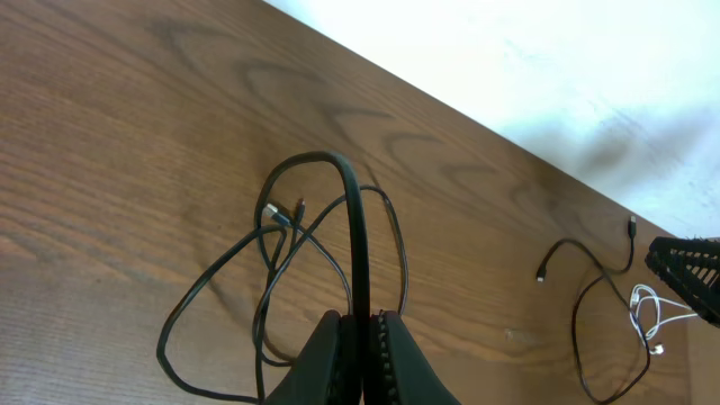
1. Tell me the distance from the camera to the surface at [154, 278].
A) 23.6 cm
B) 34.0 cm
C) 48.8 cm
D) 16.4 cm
B
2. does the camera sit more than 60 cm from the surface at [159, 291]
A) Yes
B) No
B
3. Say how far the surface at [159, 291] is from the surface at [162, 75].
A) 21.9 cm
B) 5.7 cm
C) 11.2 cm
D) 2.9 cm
A
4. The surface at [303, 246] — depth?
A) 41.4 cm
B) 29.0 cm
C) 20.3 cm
A
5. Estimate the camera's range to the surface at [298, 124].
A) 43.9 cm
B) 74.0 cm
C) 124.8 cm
A
